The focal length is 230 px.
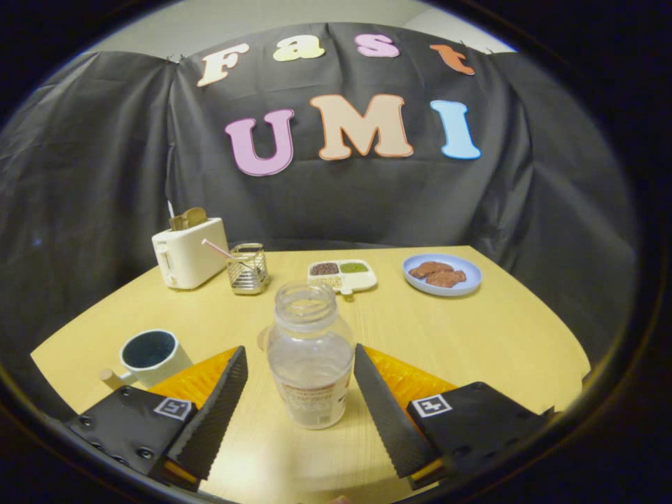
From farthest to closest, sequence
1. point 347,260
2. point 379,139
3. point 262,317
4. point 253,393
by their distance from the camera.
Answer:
point 379,139 → point 347,260 → point 262,317 → point 253,393

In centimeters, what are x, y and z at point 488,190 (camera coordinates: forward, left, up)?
(70.2, -59.2, 27.2)

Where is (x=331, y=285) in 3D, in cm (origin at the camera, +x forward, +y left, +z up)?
(48.4, 0.9, -8.1)

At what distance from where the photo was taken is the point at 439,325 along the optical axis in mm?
350

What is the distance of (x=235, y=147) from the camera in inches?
31.79

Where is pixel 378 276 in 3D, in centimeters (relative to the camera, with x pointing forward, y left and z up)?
(53.4, -10.1, -6.6)

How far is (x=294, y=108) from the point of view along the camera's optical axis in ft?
2.380

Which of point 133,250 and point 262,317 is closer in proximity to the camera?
point 262,317

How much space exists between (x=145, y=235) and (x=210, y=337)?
2.691ft

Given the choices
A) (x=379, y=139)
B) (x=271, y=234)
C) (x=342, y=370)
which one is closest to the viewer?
(x=342, y=370)

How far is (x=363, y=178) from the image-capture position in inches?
30.99

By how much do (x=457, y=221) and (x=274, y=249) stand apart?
2.412 ft

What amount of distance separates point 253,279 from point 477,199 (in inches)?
31.65

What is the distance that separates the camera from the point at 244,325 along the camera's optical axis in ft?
1.177

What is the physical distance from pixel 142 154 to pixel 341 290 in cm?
112.6

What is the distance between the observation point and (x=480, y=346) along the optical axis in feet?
0.928

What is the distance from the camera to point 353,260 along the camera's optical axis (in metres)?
0.607

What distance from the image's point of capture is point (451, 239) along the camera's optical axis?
0.795 meters

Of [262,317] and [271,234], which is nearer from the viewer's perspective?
[262,317]

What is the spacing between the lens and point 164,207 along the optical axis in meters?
0.867

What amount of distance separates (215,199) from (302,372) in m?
0.990

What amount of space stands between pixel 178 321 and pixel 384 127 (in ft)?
2.999
